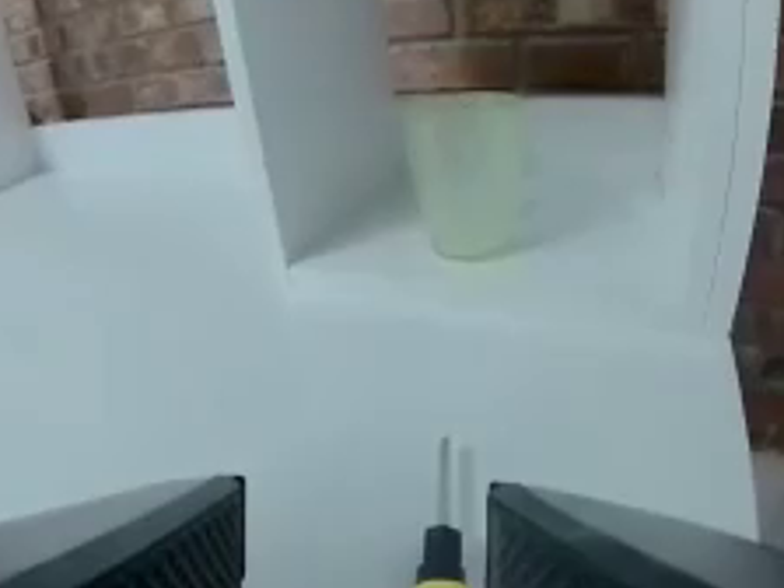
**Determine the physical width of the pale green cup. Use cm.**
7.4 centimetres

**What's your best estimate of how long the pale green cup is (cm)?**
10.7 centimetres

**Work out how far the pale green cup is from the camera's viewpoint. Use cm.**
32.3 centimetres

